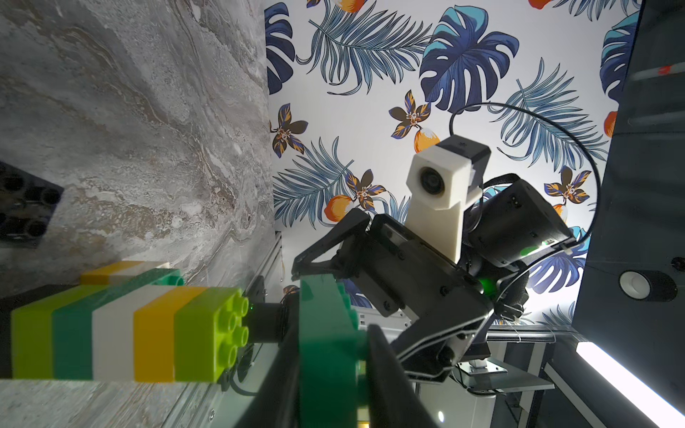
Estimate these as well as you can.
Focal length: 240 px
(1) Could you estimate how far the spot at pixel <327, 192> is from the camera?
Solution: Approximately 688 mm
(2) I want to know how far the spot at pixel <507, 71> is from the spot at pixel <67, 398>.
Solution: Approximately 901 mm
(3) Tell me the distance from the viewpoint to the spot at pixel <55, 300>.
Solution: Approximately 121 mm
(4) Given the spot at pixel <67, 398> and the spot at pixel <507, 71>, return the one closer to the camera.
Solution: The spot at pixel <67, 398>
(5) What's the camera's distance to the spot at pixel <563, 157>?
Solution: Approximately 687 mm
